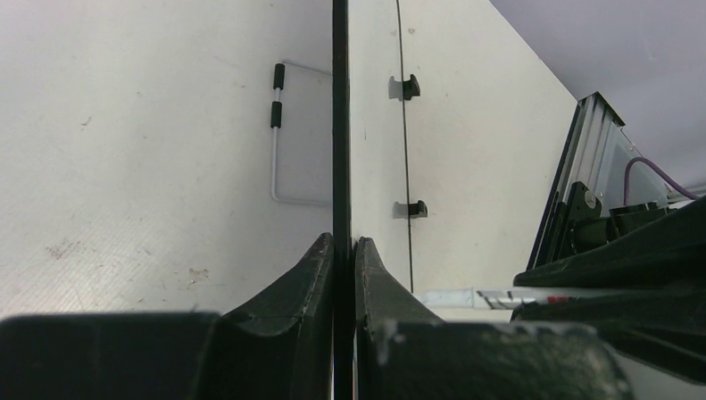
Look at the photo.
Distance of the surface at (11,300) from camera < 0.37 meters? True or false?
true

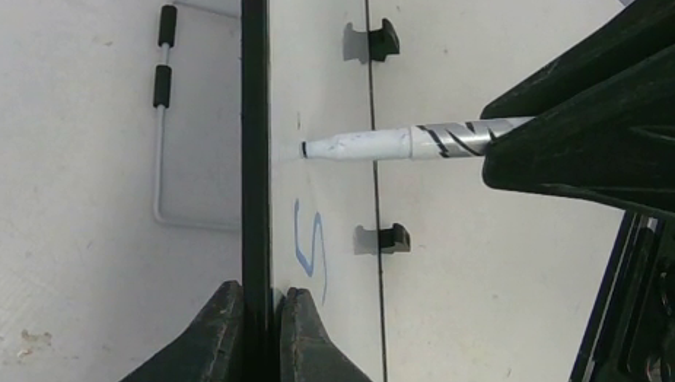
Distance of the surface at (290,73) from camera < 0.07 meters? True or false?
false

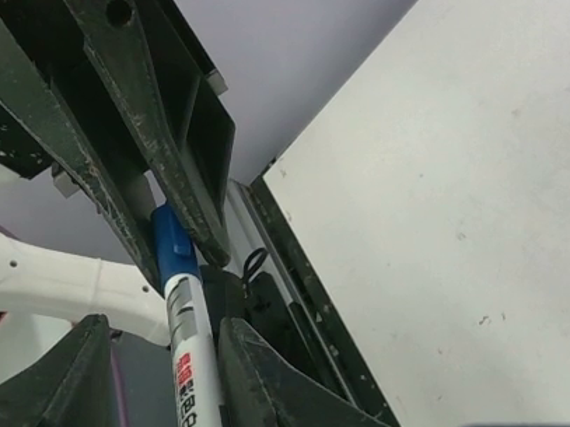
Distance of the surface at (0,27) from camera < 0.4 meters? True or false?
true

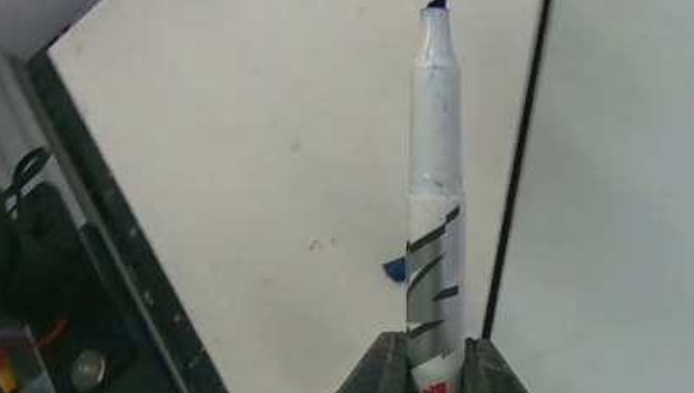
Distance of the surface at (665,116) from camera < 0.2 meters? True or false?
false

